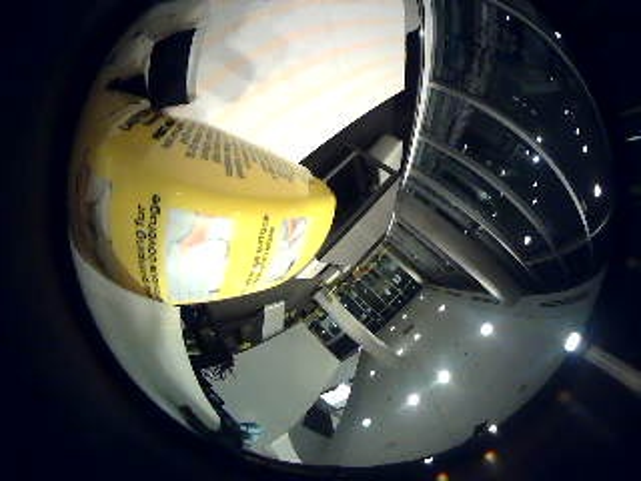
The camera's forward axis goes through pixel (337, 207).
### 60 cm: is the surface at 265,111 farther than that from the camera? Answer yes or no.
No

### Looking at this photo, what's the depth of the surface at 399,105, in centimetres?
Approx. 165.0 cm

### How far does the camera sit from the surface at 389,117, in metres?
Approx. 1.660 m

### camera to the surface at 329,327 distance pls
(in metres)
Approx. 4.067 m

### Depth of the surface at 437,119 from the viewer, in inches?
Approx. 71.3 in

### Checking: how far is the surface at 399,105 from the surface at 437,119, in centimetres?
Approx. 68.7 cm

